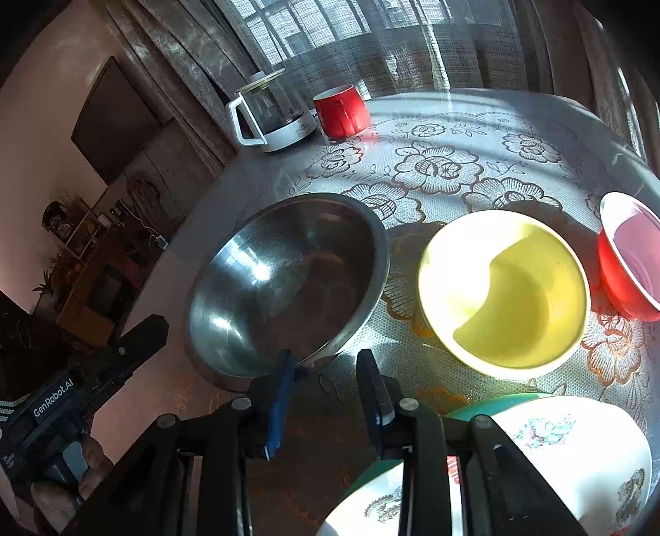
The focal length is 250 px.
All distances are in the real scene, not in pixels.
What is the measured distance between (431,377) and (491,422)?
86mm

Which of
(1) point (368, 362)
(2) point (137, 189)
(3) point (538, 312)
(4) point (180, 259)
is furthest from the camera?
(2) point (137, 189)

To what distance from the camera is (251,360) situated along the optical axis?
0.187 m

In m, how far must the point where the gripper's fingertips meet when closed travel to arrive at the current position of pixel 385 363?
0.056

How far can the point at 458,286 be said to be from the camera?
159 mm

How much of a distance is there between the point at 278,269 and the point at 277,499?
197 mm

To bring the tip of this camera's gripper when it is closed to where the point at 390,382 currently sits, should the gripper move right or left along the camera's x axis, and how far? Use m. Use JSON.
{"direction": "right", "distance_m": 0.024}

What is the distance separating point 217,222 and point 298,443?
14.36 inches

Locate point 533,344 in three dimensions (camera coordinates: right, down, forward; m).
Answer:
(0.136, 0.037, 0.121)

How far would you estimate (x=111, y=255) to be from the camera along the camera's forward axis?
182.9cm

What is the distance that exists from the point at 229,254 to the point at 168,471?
0.673 feet

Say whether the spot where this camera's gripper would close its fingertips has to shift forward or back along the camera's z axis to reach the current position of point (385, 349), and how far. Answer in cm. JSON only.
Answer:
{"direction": "forward", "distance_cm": 4.1}

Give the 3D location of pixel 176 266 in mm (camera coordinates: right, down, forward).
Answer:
(-249, -36, 373)

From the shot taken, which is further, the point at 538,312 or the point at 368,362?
the point at 538,312

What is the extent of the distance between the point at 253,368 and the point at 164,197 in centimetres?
174.3

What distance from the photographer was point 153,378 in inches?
9.75

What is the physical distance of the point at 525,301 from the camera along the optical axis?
5.47 inches

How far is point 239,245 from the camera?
22.8cm

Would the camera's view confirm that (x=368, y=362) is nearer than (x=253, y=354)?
Yes

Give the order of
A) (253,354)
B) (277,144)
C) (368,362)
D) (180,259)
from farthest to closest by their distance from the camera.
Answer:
(277,144) > (180,259) > (253,354) > (368,362)

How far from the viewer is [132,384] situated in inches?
10.22

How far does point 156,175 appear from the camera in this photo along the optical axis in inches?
48.96

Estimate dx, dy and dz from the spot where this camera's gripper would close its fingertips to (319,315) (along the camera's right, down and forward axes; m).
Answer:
(-0.006, -0.015, 0.072)

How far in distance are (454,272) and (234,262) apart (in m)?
0.187

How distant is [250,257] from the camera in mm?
232

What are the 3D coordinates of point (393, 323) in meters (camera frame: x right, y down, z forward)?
(0.050, 0.026, 0.179)

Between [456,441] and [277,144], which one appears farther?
[277,144]
